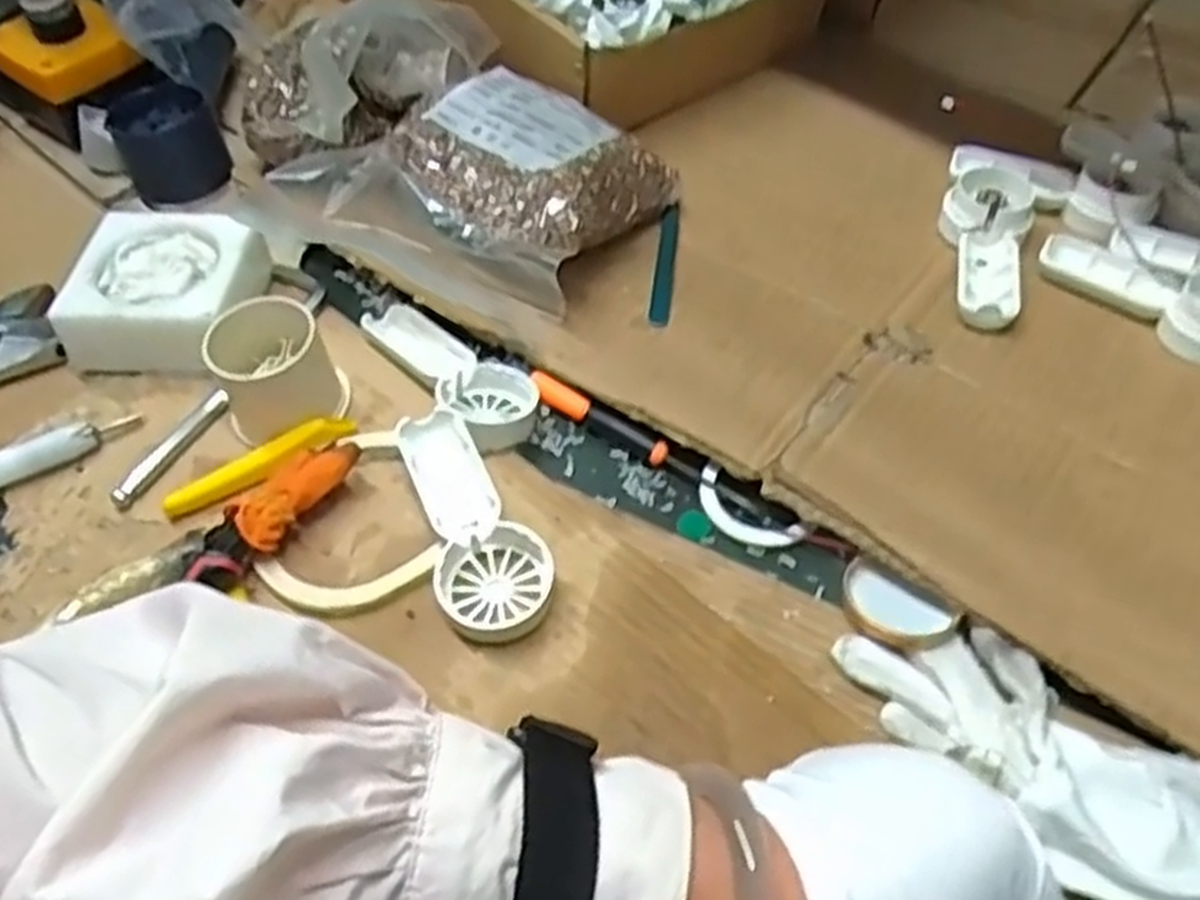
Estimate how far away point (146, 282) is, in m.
0.50
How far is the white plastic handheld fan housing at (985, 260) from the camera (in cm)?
54.3
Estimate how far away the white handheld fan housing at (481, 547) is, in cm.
44.3
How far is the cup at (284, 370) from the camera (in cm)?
47.5
